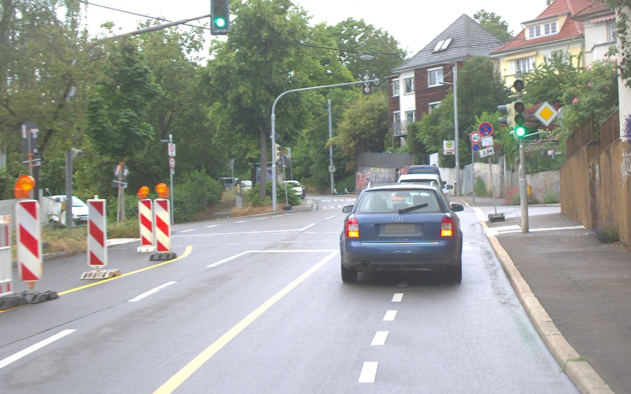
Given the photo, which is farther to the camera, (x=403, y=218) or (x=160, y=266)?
(x=160, y=266)

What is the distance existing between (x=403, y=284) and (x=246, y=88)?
138 feet

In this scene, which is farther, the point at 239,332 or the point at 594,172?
the point at 594,172

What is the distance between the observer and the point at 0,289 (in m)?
14.3

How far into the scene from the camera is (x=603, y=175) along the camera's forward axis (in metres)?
27.6

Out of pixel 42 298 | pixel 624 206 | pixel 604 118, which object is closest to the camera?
pixel 42 298

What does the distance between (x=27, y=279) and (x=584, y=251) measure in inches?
417

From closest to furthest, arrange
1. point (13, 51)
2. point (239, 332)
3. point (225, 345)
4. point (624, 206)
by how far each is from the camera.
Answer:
point (225, 345)
point (239, 332)
point (624, 206)
point (13, 51)

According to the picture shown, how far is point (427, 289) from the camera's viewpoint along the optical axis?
1677cm

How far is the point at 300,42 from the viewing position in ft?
195

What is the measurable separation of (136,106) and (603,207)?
14039mm

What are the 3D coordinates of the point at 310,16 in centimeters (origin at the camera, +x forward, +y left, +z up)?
(6827, 26, 999)

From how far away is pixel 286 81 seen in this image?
59.9 meters

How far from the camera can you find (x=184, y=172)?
5678 centimetres

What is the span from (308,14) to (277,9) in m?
10.6

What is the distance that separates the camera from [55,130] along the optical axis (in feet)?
89.7

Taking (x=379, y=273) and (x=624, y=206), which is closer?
(x=379, y=273)

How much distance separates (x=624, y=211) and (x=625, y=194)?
33 centimetres

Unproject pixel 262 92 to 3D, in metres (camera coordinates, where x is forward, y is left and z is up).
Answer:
(59.96, 2.59, 5.09)

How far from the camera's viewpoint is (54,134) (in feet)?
89.0

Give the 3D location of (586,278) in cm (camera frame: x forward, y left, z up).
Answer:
(1659, -368, -110)

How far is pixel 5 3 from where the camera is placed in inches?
1360

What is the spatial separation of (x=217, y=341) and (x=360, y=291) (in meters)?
5.20
